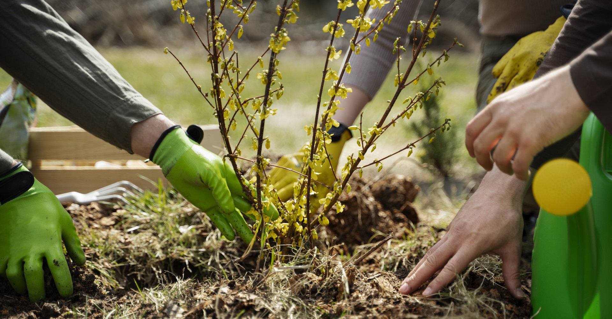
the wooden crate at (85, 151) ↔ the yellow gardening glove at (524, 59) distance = 82.7 cm
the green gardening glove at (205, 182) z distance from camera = 80.2 cm
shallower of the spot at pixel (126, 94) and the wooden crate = the spot at pixel (126, 94)
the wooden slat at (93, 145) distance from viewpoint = 115.0 cm
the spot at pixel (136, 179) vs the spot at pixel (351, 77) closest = the spot at pixel (351, 77)
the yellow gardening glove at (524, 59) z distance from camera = 83.7 cm
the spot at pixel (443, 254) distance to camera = 68.8 cm
